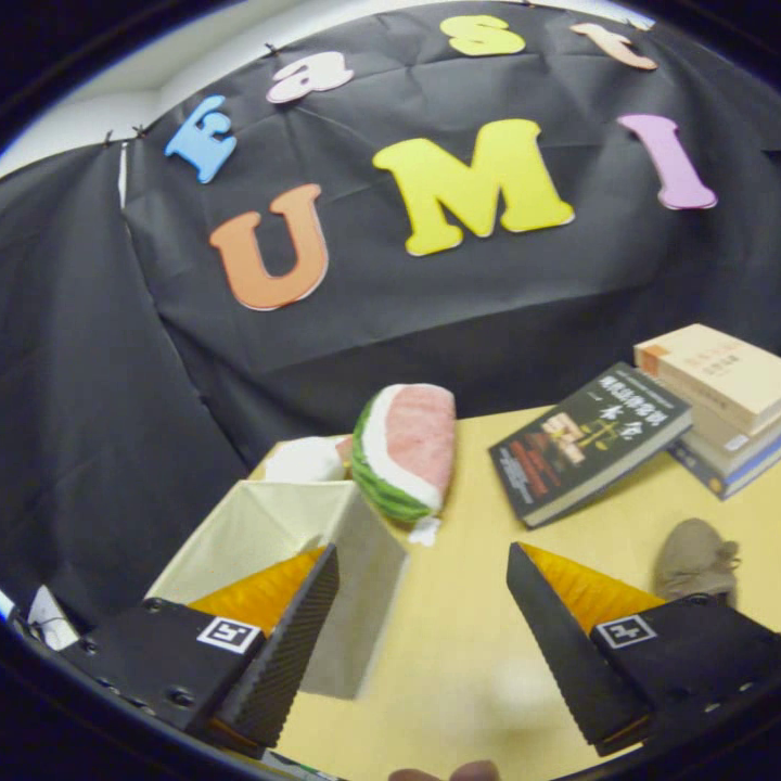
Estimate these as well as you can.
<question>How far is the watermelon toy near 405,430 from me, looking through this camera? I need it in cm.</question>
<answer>The watermelon toy near 405,430 sits about 49.4cm away.</answer>
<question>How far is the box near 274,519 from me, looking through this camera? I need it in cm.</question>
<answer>The box near 274,519 sits about 41.3cm away.</answer>
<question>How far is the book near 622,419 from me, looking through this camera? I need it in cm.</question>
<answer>The book near 622,419 sits about 41.2cm away.</answer>
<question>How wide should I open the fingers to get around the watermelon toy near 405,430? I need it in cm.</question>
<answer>Approximately 14.3cm.</answer>
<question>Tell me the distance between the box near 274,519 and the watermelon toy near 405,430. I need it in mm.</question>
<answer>About 236mm, straight-line.</answer>
